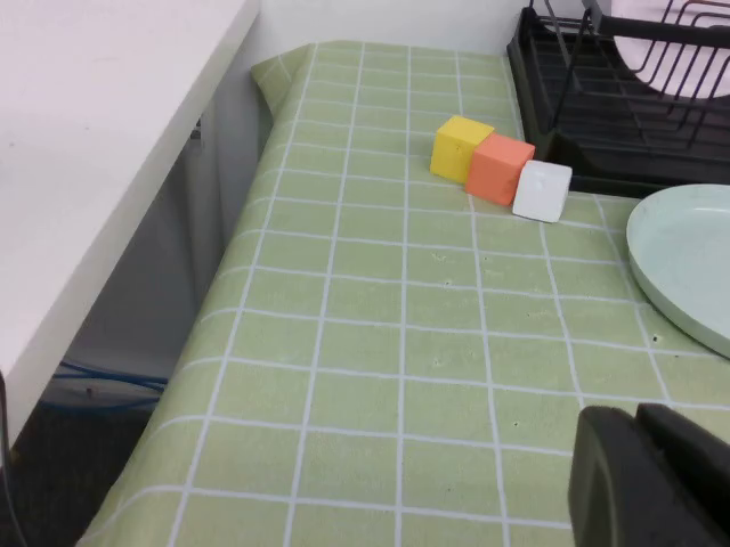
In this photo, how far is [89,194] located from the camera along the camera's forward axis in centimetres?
42.8

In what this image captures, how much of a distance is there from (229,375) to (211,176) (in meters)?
0.497

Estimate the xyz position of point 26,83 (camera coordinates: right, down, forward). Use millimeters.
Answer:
(-257, -154, 534)

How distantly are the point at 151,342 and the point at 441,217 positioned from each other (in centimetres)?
67.4

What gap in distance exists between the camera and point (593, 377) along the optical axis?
1.262 ft

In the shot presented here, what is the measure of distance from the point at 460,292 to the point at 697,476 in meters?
0.345

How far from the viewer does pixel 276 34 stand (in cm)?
76.3

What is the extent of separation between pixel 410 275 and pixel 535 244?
98 mm

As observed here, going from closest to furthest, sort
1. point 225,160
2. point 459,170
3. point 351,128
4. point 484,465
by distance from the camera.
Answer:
point 484,465, point 459,170, point 351,128, point 225,160

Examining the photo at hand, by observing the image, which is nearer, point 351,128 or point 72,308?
point 72,308

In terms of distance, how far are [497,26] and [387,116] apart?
212mm

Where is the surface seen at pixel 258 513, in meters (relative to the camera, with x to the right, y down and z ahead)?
(-0.045, 0.102, 0.305)

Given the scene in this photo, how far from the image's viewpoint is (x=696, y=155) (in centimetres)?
52.5

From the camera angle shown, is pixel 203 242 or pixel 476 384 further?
pixel 203 242

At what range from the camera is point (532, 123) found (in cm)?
58.8

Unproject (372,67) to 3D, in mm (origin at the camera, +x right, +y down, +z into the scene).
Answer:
(11, -218, 697)

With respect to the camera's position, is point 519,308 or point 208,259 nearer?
point 519,308

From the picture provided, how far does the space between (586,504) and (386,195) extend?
421 millimetres

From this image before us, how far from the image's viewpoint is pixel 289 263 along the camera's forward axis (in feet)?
1.454

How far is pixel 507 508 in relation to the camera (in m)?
0.317

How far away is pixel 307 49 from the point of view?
2.447 feet

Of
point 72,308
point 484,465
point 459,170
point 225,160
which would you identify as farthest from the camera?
point 225,160

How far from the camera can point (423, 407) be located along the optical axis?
359mm
